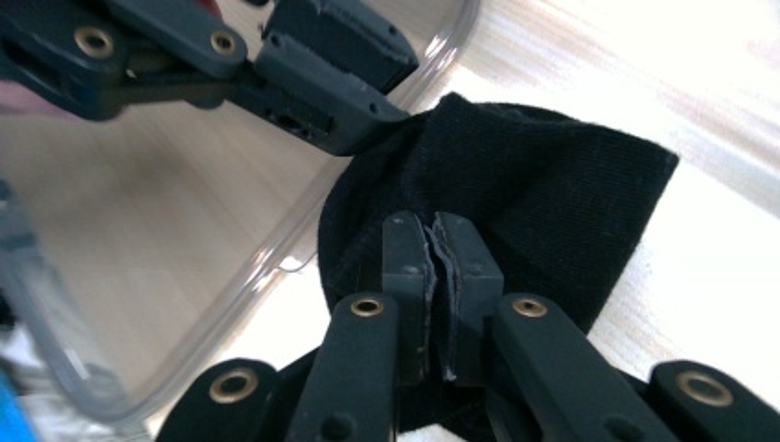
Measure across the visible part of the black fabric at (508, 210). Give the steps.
Physical span ≈ 8.0 cm
Edges: (330, 194), (645, 224)
Apparent span = √((645 - 330)² + (224 - 194)²) = 316 px
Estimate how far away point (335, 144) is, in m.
0.11
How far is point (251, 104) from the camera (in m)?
0.10
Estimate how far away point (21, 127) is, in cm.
21.7
